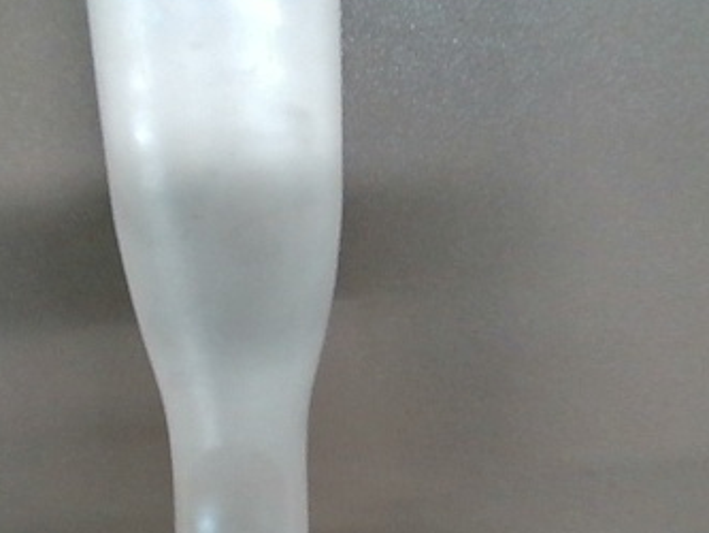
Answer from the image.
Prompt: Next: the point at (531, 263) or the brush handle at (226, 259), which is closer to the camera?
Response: brush handle at (226, 259)

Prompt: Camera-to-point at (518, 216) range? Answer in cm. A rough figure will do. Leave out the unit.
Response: 18

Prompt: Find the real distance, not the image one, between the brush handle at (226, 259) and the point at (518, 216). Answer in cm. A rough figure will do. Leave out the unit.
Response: 8

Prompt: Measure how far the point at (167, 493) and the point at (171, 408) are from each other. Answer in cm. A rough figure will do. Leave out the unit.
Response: 6

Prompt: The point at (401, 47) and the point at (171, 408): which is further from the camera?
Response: point at (401, 47)

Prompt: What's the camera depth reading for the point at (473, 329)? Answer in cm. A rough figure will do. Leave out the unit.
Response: 19

